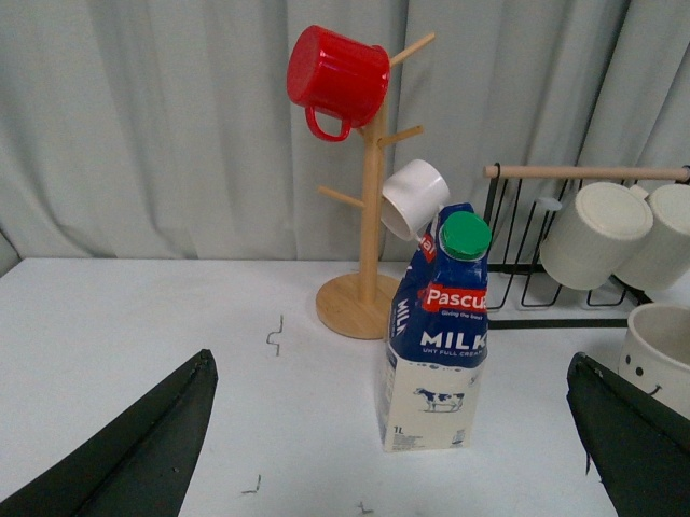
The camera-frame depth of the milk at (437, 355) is two hundred ninety-five millimetres.
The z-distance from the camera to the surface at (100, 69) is four hundred sixty-one millimetres.
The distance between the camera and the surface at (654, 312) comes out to three hundred ninety millimetres.
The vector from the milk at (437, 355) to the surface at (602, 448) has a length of two hundred eight millimetres.
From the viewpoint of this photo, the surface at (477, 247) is two hundred sixty-one millimetres away.
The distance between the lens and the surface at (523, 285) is five hundred eighty-two millimetres.
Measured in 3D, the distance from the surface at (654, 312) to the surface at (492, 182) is two hundred two millimetres.
